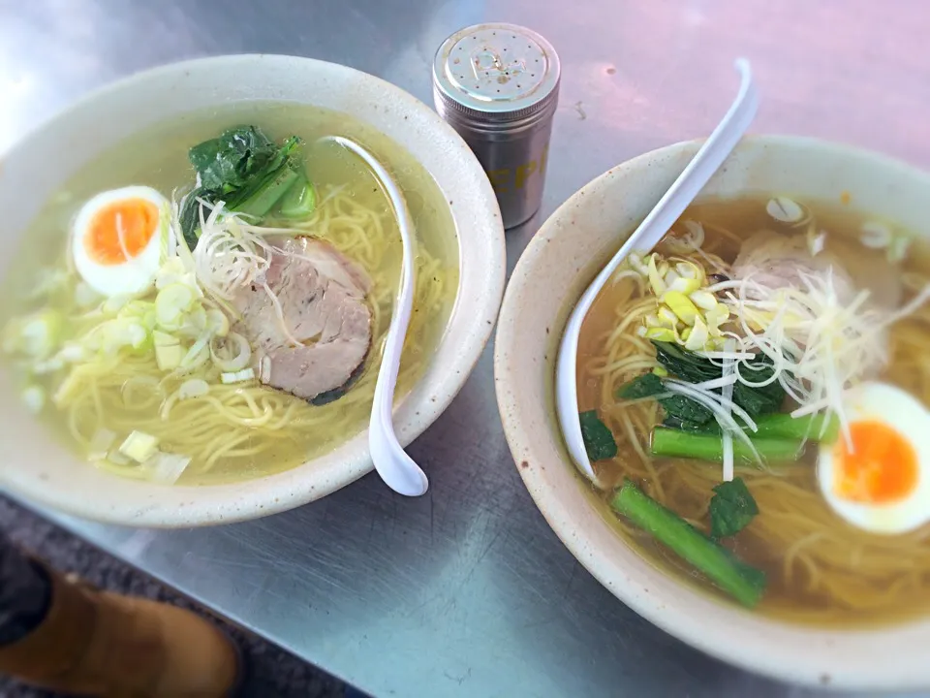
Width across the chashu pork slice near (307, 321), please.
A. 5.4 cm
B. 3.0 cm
A
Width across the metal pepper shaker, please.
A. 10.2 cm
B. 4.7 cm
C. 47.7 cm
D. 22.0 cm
B
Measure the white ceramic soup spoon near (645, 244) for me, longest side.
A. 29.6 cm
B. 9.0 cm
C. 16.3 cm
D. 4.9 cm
C
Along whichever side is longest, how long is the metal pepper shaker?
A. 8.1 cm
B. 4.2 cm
A
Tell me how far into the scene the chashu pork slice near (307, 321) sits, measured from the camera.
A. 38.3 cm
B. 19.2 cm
A
